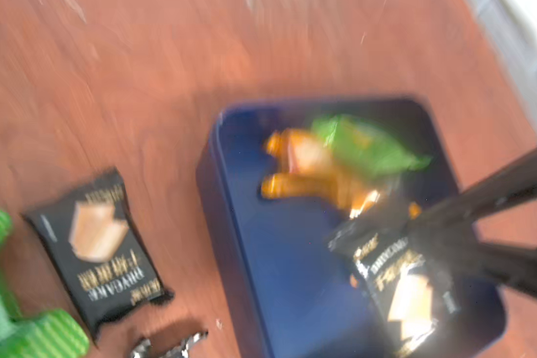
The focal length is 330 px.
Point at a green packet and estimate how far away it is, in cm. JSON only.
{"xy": [362, 146], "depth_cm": 25.9}
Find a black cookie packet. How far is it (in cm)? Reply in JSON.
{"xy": [85, 226], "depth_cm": 18.7}
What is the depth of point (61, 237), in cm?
18.0
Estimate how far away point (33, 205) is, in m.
0.191
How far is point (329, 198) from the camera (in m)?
0.269
